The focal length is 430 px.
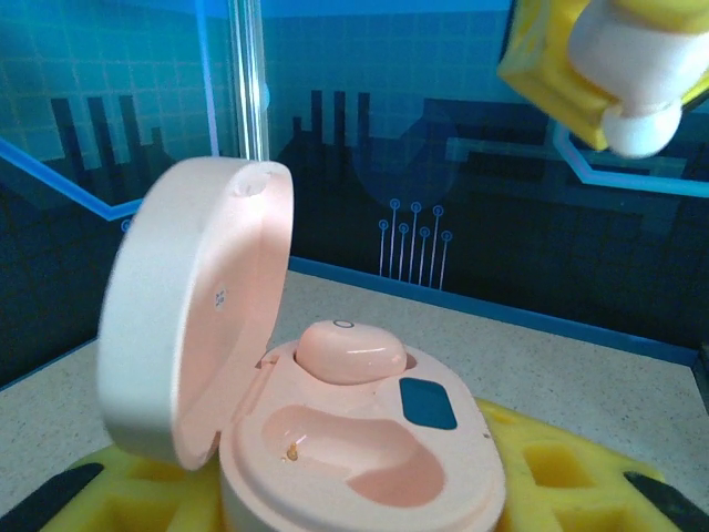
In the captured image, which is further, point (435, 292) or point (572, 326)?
point (435, 292)

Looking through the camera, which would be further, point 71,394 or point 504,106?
point 504,106

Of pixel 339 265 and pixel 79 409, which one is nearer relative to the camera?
pixel 79 409

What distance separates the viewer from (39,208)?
1.630 feet

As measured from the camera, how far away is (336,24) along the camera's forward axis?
643 mm

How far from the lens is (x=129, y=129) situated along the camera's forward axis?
576 mm

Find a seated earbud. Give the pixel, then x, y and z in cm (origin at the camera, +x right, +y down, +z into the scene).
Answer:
[349, 349], at (-0.1, 1.5, 7.7)

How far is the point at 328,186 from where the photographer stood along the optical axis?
0.753 m

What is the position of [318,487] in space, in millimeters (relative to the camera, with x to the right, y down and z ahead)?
(-4, 25, 48)

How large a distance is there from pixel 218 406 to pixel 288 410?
0.034ft

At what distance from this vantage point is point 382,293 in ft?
2.513

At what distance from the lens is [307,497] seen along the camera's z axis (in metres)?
0.046

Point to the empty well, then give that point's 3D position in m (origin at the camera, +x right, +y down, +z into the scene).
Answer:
[343, 449], at (-0.002, 0.026, 0.062)

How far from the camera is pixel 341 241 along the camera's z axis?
2.568 feet

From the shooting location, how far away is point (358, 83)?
0.660 meters

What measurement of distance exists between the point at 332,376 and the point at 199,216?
0.040 meters

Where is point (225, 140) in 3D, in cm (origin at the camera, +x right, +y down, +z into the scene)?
(-22.0, -21.3, 73.2)

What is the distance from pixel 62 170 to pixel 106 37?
0.174 m

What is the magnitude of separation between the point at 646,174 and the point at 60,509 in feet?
2.112
